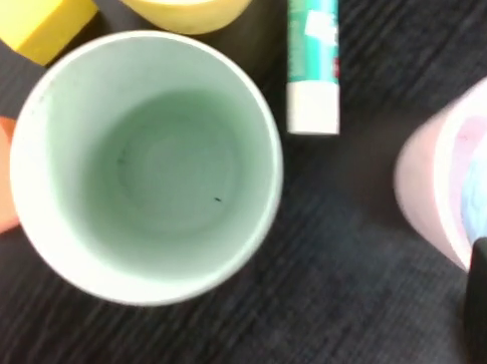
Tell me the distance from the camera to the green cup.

245 millimetres.

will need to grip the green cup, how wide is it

72 millimetres.

